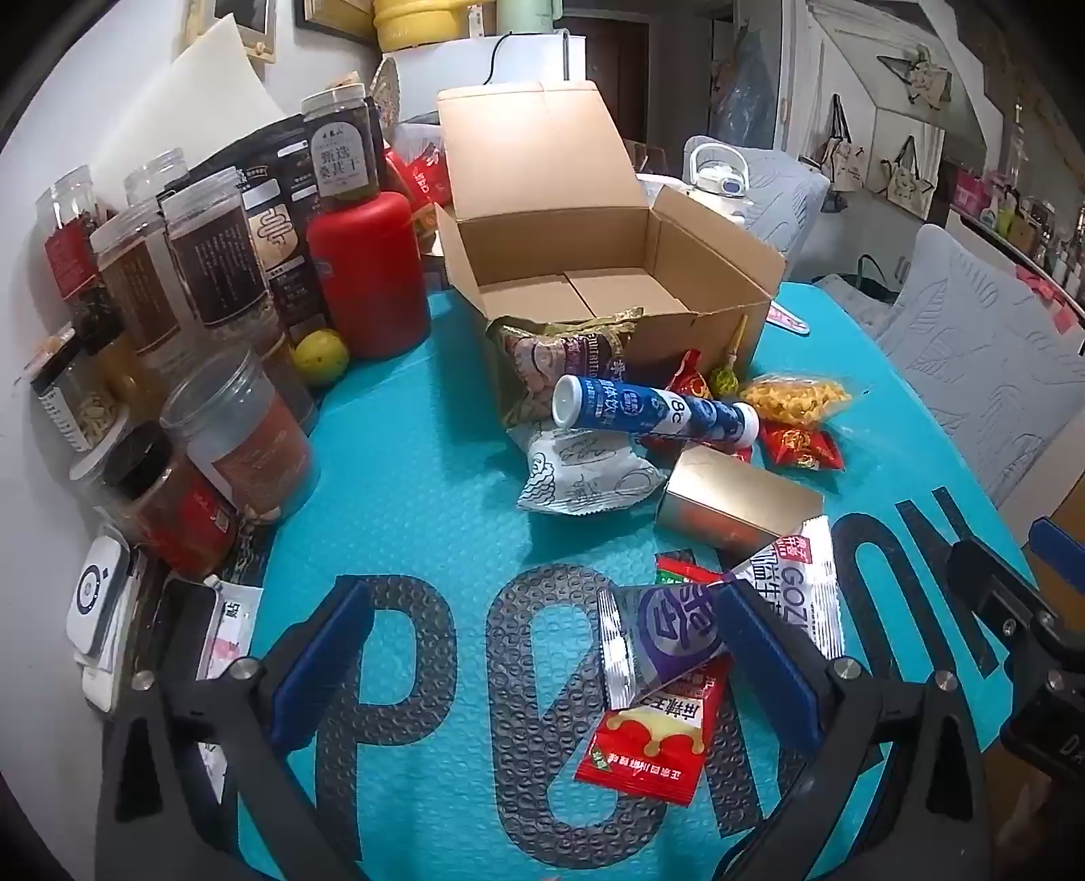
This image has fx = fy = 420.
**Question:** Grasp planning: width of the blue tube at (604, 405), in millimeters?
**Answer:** 25mm

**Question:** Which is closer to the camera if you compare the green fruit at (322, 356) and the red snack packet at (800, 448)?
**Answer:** the red snack packet

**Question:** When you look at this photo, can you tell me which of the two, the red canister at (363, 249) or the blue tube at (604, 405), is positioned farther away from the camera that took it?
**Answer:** the red canister

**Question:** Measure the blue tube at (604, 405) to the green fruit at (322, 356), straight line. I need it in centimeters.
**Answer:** 27.5cm

